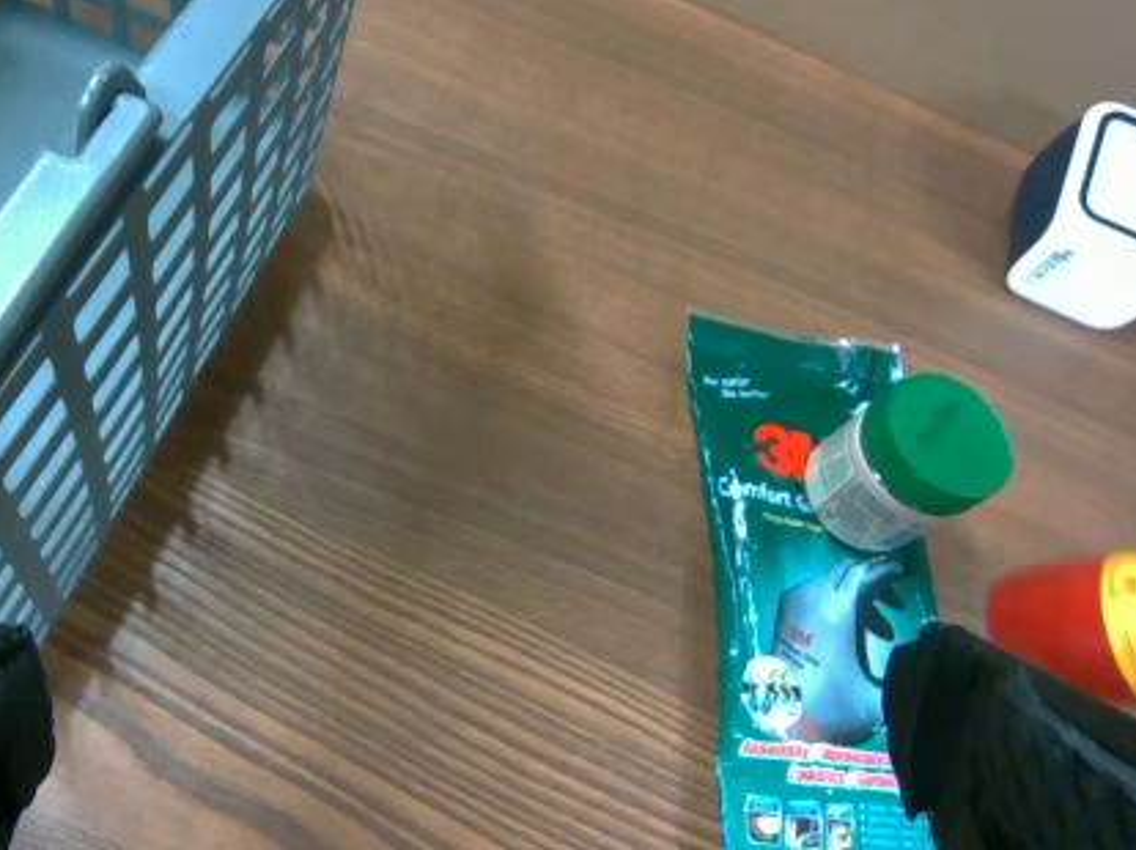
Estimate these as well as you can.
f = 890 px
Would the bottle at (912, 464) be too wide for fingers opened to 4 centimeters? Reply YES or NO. YES
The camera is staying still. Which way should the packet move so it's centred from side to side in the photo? left
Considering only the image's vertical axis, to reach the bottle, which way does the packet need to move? up
